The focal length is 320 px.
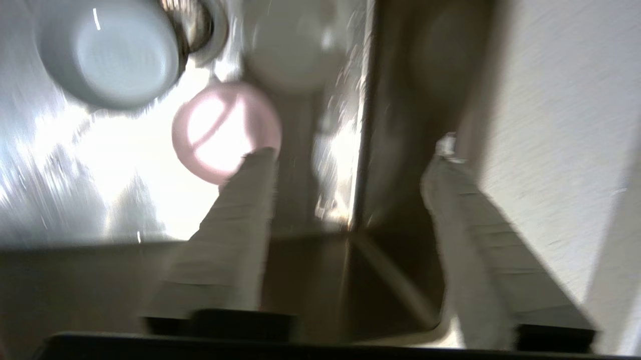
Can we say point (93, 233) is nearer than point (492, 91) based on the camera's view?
No

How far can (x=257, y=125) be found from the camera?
1.368ft

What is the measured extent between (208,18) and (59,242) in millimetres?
334

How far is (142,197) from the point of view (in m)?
0.411

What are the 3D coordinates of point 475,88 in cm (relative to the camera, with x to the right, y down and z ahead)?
(12.4, -7.5, 25.9)

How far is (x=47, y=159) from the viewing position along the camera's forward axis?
0.374 metres

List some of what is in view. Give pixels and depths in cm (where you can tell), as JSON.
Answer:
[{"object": "blue-grey bowl", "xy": [114, 55], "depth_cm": 36.1}, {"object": "pink bowl", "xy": [226, 130]}]

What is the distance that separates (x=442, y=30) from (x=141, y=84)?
0.334 m

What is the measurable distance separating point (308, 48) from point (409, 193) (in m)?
0.223

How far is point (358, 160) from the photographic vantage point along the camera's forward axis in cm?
46.5

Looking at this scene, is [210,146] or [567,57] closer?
[567,57]

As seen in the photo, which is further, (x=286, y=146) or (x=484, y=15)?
(x=286, y=146)

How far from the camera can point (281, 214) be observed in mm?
460

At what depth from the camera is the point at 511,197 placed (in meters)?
0.277

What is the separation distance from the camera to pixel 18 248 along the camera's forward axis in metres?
0.392

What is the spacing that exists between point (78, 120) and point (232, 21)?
214 mm

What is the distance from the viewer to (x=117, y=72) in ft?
1.203

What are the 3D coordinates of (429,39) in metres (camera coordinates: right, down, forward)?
(0.104, -0.138, 0.312)
